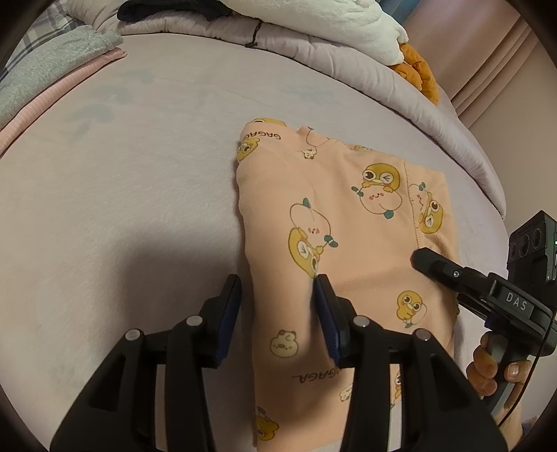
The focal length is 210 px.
Input: If I'm looking through this camera, how far away is the small peach garment at (x=348, y=236)?
Output: 143 millimetres, roughly.
Input: If I'm looking through this camera, how far away is the orange soft toy at (x=417, y=72)?
Output: 419 millimetres, roughly.
Input: If I'm looking through this camera, how far away is the pale bed sheet at (x=122, y=194)?
Output: 114 millimetres, roughly.
Input: If I'm looking through this camera, how far away is point (x=174, y=285)?
Output: 105 millimetres, roughly.
Input: If I'm looking through this camera, how far away is the rolled lilac quilt at (x=313, y=48)?
Output: 280 millimetres, roughly.
Input: If I'm looking through this camera, how far away is point (x=263, y=331)?
Output: 96 millimetres, roughly.
Input: For this photo, is point (x=264, y=341) or point (x=287, y=135) closer to the camera?
Output: Point (x=264, y=341) sits closer.
Input: What's farther from the viewpoint: point (x=226, y=330) or point (x=288, y=288)?
Output: Point (x=288, y=288), it's more distant.
